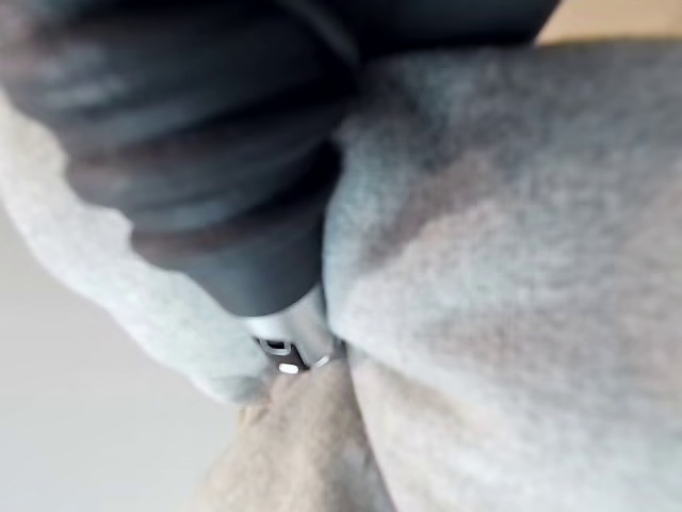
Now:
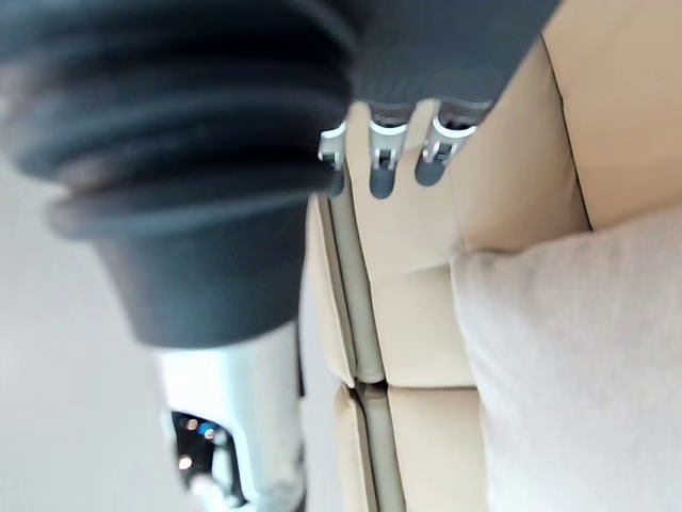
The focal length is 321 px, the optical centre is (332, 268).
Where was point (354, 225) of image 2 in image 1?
hidden
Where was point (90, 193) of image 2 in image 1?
on the gripper
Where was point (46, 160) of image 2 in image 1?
on the gripper
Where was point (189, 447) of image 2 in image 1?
on the gripper
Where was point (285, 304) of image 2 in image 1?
on the gripper
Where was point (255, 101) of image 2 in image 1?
on the gripper
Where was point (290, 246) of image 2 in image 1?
on the gripper
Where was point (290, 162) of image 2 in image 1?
on the gripper
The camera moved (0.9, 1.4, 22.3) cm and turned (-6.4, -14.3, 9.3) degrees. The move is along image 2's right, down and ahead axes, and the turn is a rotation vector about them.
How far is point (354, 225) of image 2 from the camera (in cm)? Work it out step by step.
Same point in image 1: hidden, so can't triangulate
Depth by eye ≈ 62.4 cm
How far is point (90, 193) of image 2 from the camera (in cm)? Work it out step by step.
Same point in image 1: it moves with the camera, so can't triangulate
Depth by eye ≈ 5.9 cm
